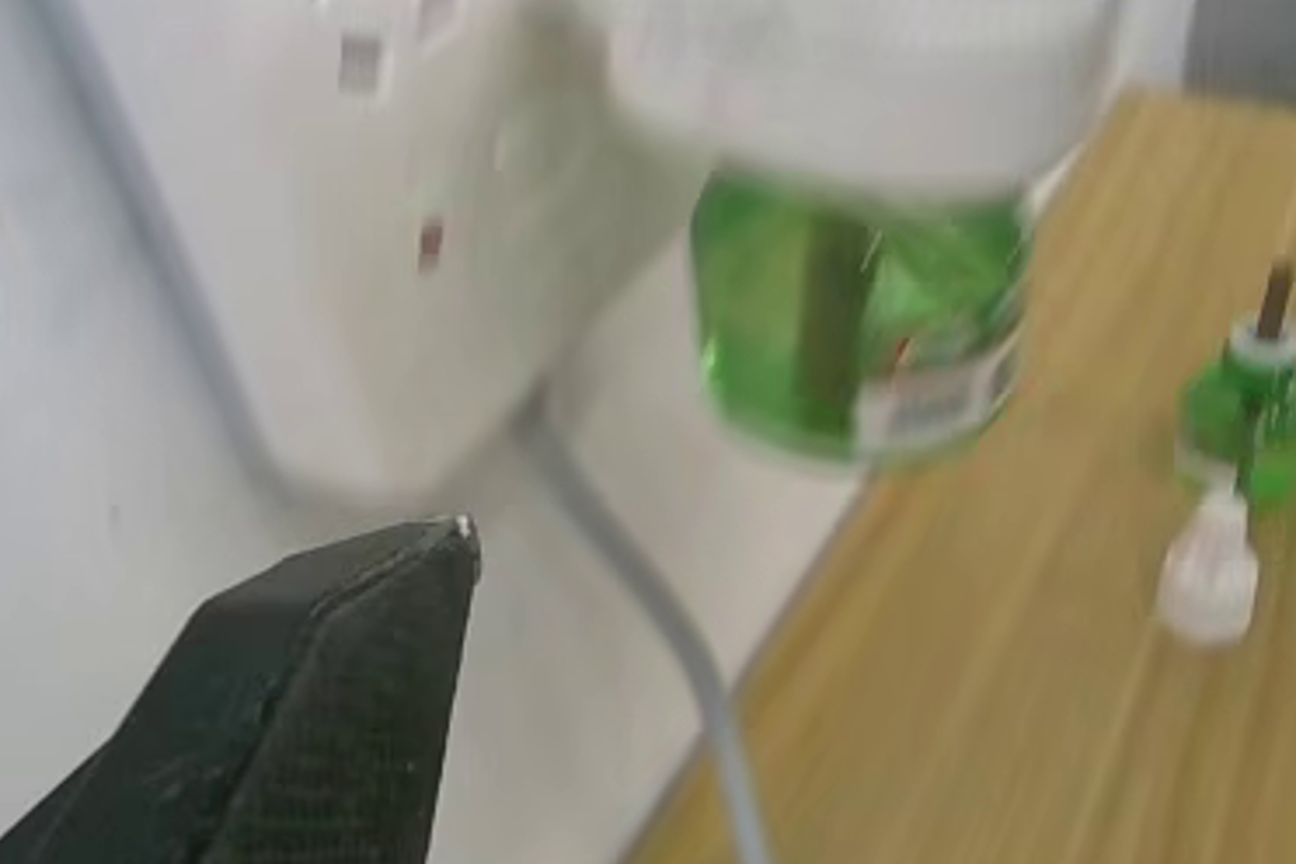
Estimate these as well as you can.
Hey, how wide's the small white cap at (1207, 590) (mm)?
The small white cap at (1207, 590) has a width of 24 millimetres.

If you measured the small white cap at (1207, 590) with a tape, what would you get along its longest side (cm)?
Along its longest axis, the small white cap at (1207, 590) measures 4 centimetres.

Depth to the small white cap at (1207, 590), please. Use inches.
The small white cap at (1207, 590) sits 14 inches from the camera.

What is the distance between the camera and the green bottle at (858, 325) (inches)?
The distance between the lens and the green bottle at (858, 325) is 7 inches.

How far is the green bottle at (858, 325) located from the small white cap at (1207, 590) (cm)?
The small white cap at (1207, 590) lies at a distance from the green bottle at (858, 325) of about 23 centimetres.

